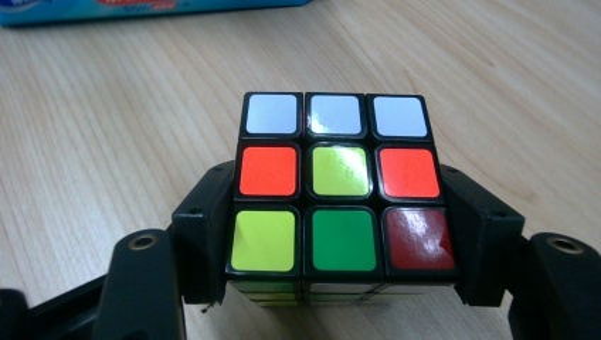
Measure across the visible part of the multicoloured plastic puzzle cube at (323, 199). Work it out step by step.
Physical size ≈ 4.7 cm
Edges: (234, 199), (442, 199)
Size in the image = 442 - 234 = 208 px
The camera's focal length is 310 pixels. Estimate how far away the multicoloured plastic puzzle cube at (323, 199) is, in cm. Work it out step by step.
Depth = focal length × physical size / size in the image = 310 × 4.7 / 208 = 7.0 cm
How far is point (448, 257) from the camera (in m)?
0.065
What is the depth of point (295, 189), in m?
0.069
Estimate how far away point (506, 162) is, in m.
0.161
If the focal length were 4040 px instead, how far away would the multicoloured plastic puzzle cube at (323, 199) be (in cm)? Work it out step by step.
Depth = focal length × physical size / size in the image = 4040 × 4.7 / 208 = 91.3 cm
